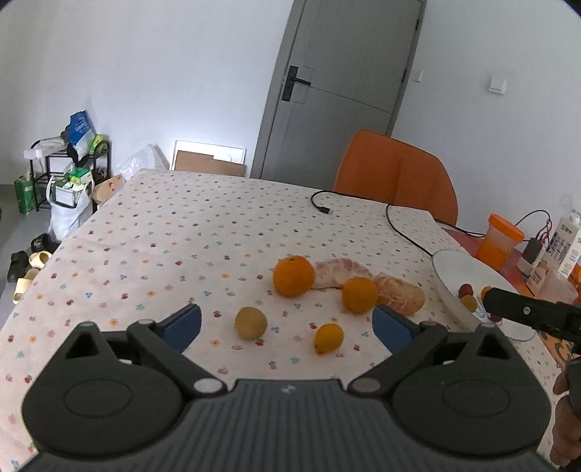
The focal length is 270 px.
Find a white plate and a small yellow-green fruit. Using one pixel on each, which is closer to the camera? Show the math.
White plate: pixel (454, 268), depth: about 37.4 cm
Small yellow-green fruit: pixel (251, 323), depth: about 20.7 cm
Depths: 20.7 < 37.4
Closer to the camera: small yellow-green fruit
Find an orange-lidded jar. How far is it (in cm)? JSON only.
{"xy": [501, 238], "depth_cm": 45.4}
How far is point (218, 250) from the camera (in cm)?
30.9
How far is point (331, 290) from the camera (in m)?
0.297
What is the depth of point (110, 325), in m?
0.180
